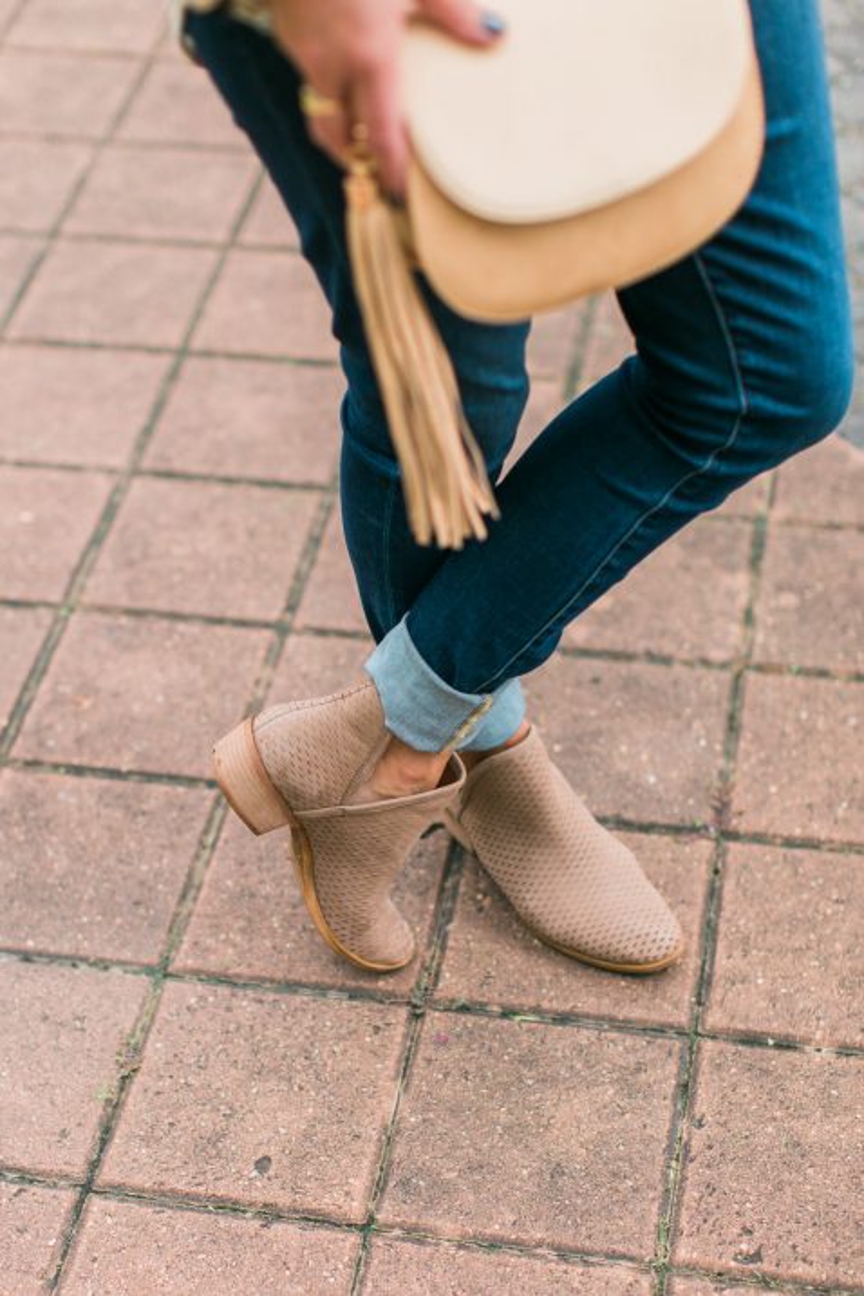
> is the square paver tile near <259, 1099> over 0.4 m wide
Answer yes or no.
No.
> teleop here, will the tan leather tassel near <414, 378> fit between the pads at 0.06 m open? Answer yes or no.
Yes.
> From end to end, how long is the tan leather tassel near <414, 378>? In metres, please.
About 0.21 m.
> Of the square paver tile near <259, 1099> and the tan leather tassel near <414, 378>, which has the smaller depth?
The tan leather tassel.
